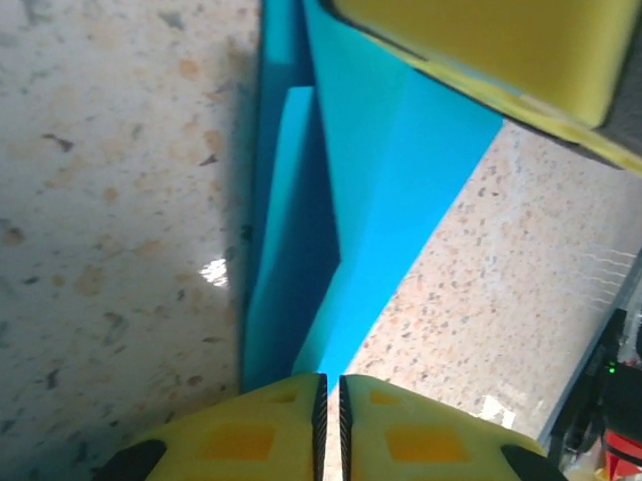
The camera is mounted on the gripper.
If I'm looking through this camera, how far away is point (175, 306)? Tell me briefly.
Around 7.3 cm.

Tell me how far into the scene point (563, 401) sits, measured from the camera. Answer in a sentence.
It's roughly 36.8 cm from the lens.

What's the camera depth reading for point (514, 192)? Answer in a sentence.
It's 17.3 cm away.

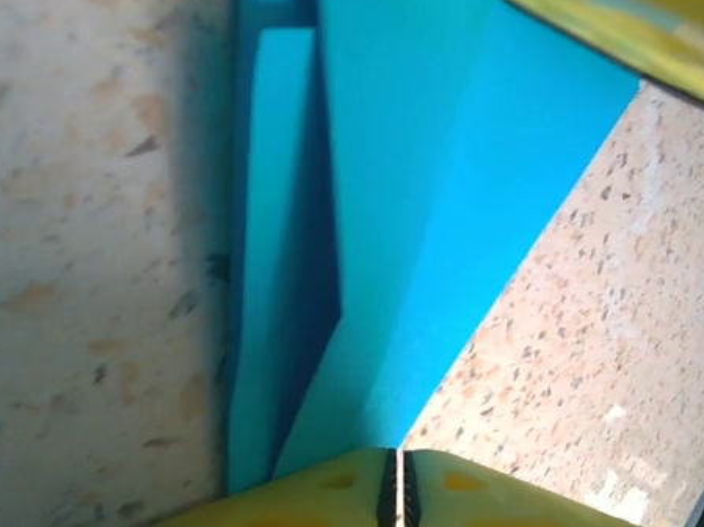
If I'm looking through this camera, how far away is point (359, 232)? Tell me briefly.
Around 7.8 cm.

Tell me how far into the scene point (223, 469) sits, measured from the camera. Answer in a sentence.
It's roughly 7.6 cm from the lens.

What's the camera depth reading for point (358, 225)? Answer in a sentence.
It's 7.8 cm away.

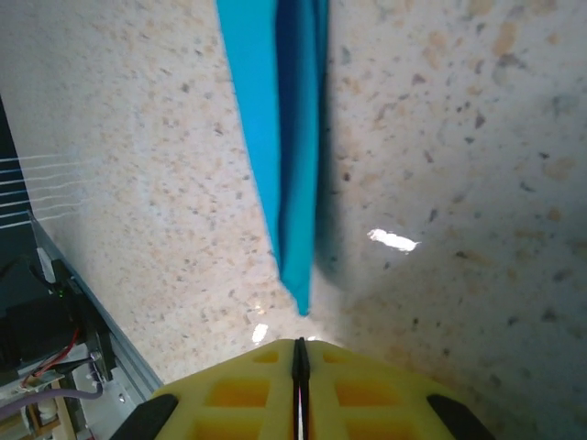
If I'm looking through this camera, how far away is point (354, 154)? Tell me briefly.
Around 8.0 cm.

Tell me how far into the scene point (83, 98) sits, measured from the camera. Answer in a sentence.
It's roughly 22.2 cm from the lens.

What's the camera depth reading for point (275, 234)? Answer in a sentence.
It's 9.1 cm away.

